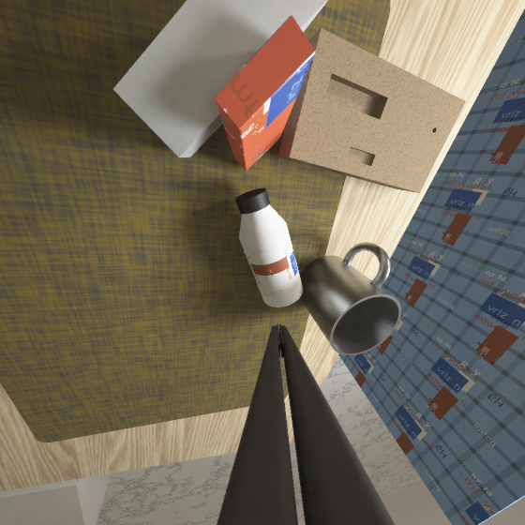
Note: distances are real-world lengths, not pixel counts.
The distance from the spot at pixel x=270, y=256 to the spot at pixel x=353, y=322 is 15.4 cm.
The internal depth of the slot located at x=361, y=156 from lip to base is 0.4 cm.
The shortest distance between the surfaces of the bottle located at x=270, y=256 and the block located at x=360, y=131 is 3.2 cm.
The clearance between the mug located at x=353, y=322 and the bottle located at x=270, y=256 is 0.9 cm.
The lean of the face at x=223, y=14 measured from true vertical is 90 degrees.
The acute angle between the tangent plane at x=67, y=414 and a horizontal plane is 0 degrees.
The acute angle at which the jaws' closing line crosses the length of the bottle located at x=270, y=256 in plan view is 74 degrees.
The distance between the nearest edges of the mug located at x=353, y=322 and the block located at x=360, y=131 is 6.1 cm.
